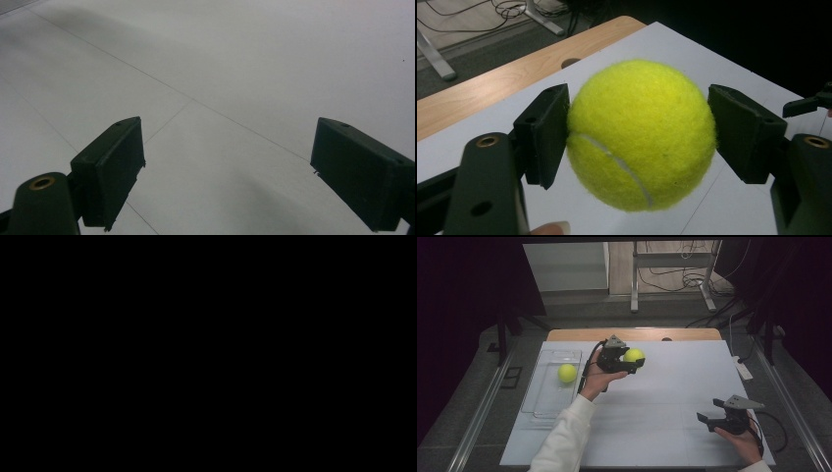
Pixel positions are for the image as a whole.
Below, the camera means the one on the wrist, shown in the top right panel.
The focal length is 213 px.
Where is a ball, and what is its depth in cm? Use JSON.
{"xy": [640, 133], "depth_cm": 8.2}
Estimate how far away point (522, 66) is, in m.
0.405
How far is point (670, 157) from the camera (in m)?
0.083
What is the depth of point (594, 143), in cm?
8.8
